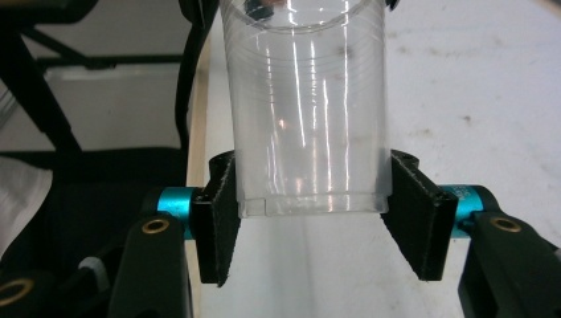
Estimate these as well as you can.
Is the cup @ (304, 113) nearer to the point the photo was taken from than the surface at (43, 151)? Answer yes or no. Yes.
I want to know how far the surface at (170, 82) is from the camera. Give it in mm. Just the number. 1352
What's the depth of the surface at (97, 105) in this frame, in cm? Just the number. 126
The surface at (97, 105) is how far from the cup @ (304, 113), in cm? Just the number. 145
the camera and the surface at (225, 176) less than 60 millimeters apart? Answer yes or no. No.
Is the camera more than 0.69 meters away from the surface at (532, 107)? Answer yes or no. No.
